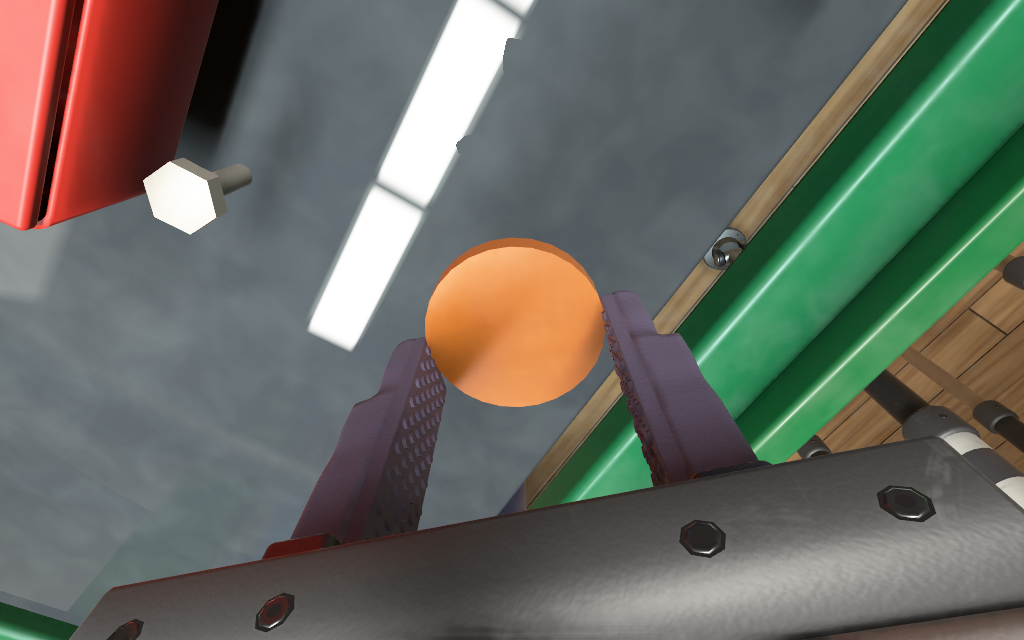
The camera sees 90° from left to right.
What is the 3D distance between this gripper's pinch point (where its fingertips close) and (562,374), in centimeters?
1.6

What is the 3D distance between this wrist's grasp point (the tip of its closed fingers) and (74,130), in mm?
187

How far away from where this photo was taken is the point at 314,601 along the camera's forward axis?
61 millimetres

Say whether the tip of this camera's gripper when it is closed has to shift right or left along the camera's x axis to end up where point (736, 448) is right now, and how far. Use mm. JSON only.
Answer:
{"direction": "right", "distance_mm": 33}

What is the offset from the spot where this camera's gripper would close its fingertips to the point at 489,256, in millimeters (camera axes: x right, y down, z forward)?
(-8, -24, -16)

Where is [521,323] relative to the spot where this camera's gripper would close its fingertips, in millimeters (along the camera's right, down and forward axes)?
(0, -6, -7)

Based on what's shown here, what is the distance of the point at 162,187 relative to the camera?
21.9 centimetres

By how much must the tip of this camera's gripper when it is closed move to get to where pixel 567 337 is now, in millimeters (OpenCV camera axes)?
(14, -2, -5)

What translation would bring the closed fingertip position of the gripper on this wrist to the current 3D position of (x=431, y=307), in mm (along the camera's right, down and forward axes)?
(-25, -11, -9)

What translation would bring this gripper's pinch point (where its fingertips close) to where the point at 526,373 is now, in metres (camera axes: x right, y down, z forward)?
(0.002, 0.009, 0.001)

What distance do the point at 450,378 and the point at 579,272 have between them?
50 millimetres

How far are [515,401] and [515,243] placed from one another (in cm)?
5.0

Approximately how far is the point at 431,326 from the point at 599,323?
0.158 feet

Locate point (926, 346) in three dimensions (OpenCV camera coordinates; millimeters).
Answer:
(1015, 65, 1249)

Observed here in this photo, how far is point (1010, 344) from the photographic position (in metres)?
1.244

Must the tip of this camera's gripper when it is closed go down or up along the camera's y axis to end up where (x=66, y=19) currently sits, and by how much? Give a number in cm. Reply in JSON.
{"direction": "up", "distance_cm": 10.6}

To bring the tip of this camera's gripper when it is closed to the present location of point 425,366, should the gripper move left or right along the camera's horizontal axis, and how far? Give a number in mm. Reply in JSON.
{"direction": "left", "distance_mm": 26}

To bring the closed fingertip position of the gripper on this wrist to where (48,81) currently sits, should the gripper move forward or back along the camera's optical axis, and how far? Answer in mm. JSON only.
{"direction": "forward", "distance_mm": 21}

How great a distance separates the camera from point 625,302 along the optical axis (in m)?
0.136

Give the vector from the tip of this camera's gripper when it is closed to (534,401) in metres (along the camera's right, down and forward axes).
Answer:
(0.005, 0.018, 0.005)
